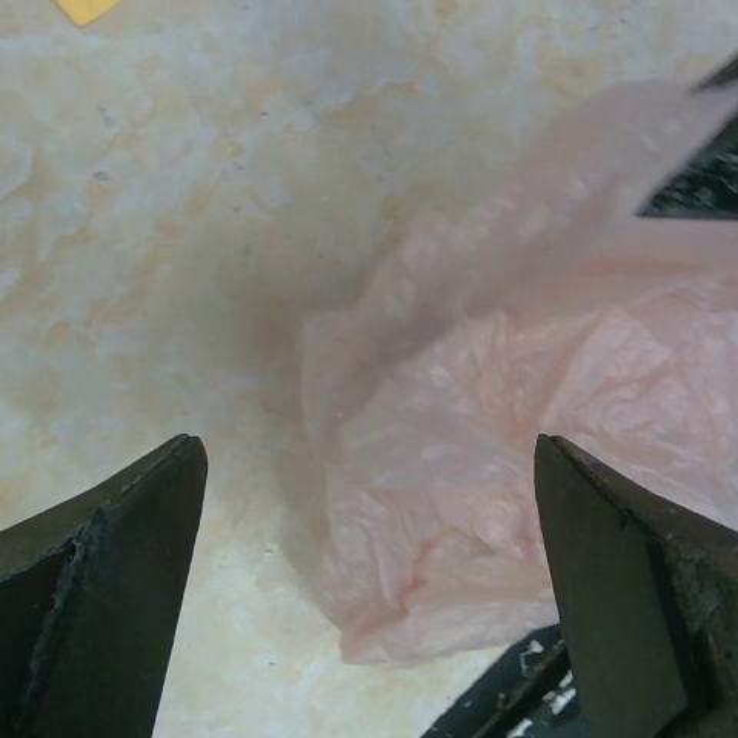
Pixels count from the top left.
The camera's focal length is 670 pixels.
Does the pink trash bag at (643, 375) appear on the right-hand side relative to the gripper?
Yes.

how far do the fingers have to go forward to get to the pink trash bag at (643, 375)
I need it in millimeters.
Roughly 131 millimeters.

